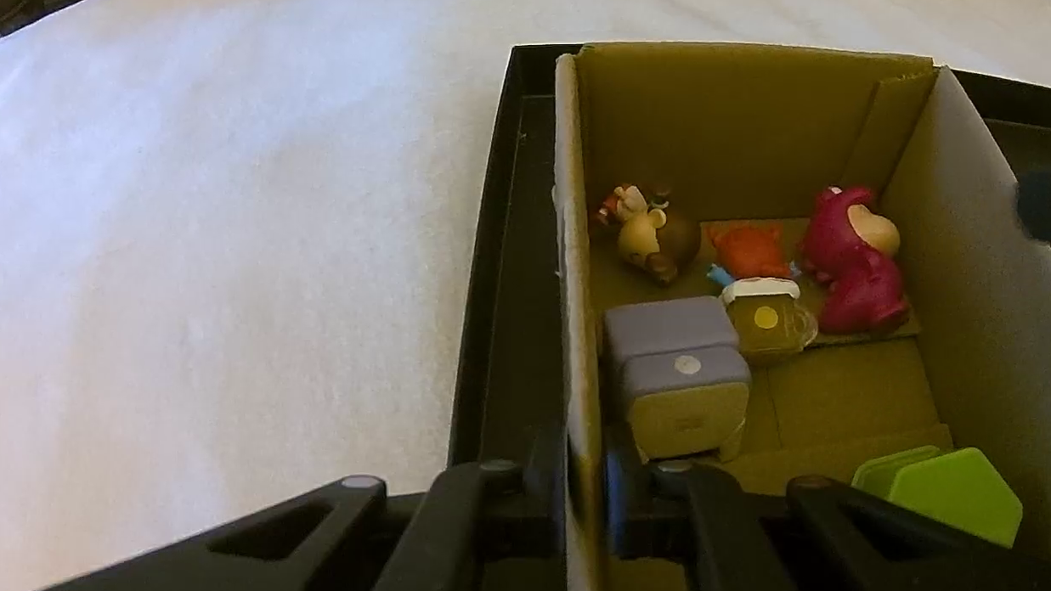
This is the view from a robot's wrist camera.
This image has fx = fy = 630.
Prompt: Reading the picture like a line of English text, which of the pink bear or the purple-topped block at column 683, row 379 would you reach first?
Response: the purple-topped block

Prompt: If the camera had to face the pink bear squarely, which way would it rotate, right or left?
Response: right

